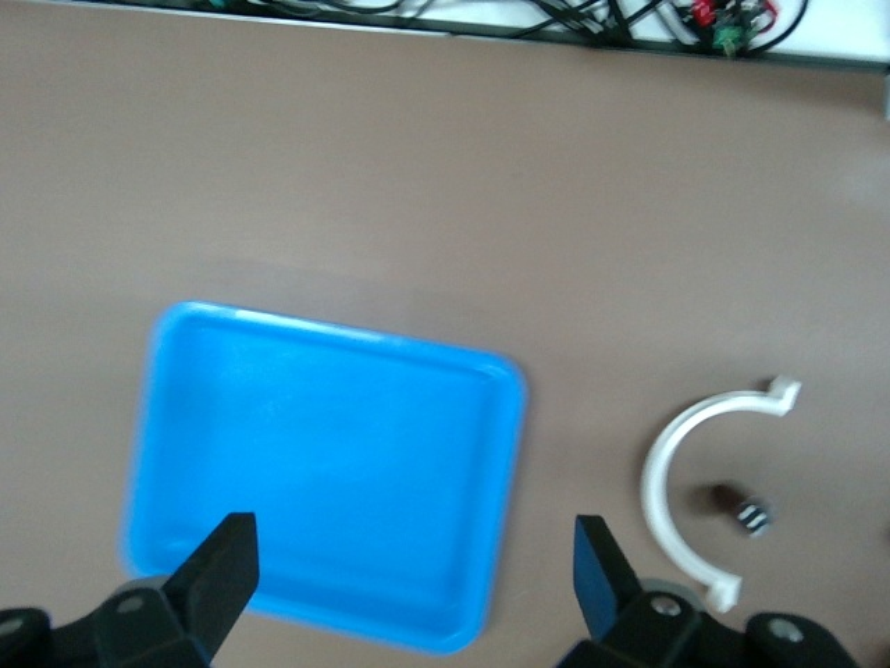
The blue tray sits 49.2 cm from the camera.
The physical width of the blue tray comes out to 33.3 cm.
